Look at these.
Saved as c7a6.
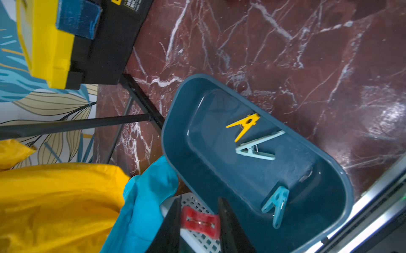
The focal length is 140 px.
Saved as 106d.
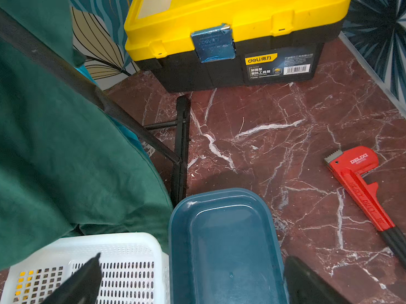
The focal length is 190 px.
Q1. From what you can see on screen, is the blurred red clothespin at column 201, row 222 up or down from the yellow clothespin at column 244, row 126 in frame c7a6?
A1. down

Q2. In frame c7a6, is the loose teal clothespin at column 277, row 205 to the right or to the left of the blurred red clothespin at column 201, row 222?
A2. right

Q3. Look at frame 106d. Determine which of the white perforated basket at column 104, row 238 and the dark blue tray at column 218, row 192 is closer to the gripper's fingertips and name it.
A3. the dark blue tray

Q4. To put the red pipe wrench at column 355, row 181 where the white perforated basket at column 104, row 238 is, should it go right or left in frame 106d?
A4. left

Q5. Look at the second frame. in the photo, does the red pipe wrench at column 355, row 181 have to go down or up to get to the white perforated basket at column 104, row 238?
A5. down

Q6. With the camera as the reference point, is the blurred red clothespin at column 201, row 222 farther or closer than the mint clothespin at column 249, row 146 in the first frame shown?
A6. closer

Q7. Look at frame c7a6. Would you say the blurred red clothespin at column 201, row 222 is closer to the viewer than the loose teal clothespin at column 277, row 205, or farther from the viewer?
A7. closer

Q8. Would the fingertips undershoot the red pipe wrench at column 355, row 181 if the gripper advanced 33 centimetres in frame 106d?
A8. no

